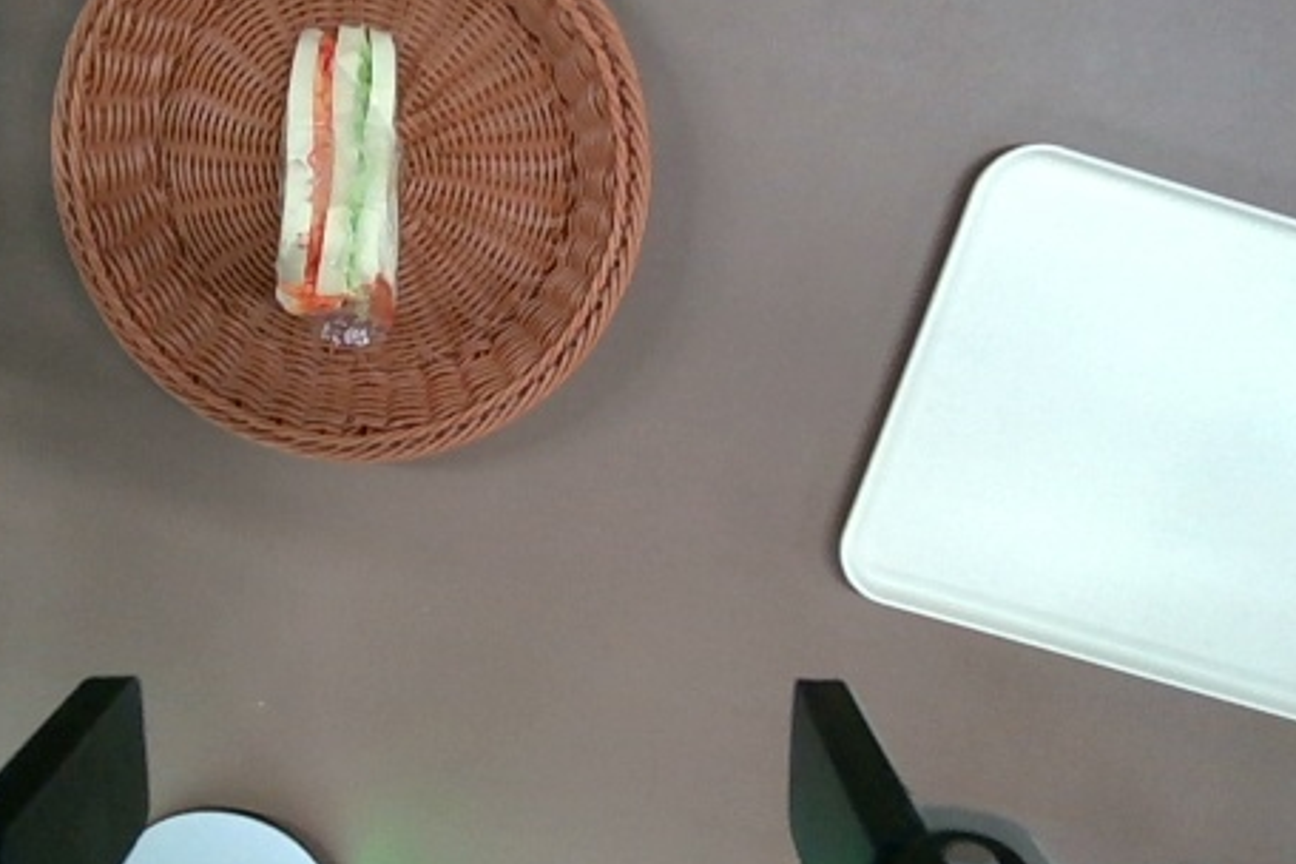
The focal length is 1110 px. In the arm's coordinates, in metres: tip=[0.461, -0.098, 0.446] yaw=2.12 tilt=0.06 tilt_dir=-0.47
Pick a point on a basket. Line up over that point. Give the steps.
Basket: pixel (552, 311)
Where the gripper would land: (568, 289)
Gap right in the image ≈ -0.008 m
Gap up in the image ≈ -0.011 m
Image right, in the arm's axes = (cos(yaw), sin(yaw)) = (cos(2.12), sin(2.12)) = (-0.522, 0.853)
Image up, in the arm's axes = (-sin(yaw), cos(yaw)) = (-0.853, -0.522)
Move = gap right · image right + gap up · image up = -0.008 · (-0.522, 0.853) + (-0.011) · (-0.853, -0.522) = (0.014, -0.001) m
Goal = tip + move = (0.461, -0.098) + (0.014, -0.001) = (0.475, -0.099) m
Distance to move = √(0.014² + (-0.001)²) = 0.014 m
Lined up before the move (within 0.02 m)? 0.014 < 0.02, so yes
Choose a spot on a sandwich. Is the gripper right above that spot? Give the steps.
Sandwich: pixel (345, 174)
Where the gripper would land: (568, 289)
Gap right in the image ≈ -0.098 m
Gap up in the image ≈ 0.061 m
Image right, in the arm's axes = (cos(yaw), sin(yaw)) = (cos(2.12), sin(2.12)) = (-0.522, 0.853)
Image up, in the arm's axes = (-sin(yaw), cos(yaw)) = (-0.853, -0.522)
Move = gap right · image right + gap up · image up = -0.098 · (-0.522, 0.853) + 0.061 · (-0.853, -0.522) = (-0.001, -0.115) m
Goal = tip + move = (0.461, -0.098) + (-0.001, -0.115) = (0.460, -0.213) m
Distance to move = √((-0.001)² + (-0.115)²) = 0.115 m
Lined up (within 0.02 m)? 0.115 ≥ 0.02, so no
